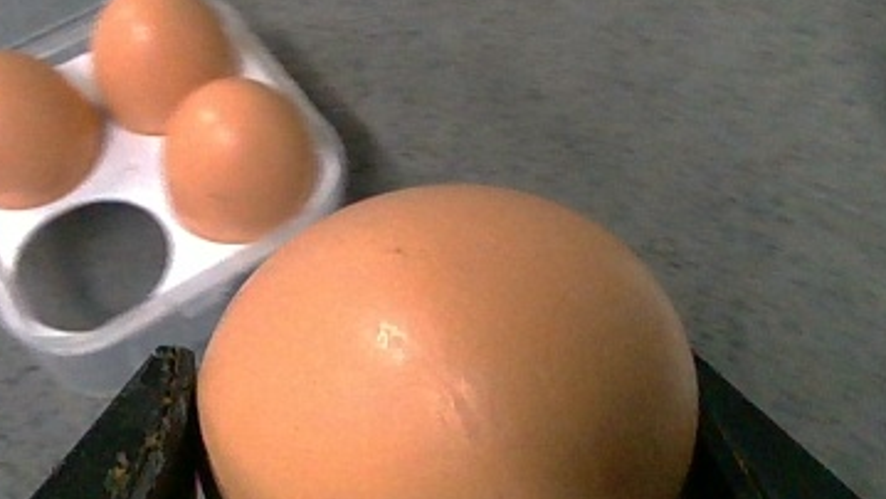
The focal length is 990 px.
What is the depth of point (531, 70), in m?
0.331
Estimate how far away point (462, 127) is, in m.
0.320
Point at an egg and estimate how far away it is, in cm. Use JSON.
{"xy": [447, 391], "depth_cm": 7.5}
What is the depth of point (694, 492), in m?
0.083
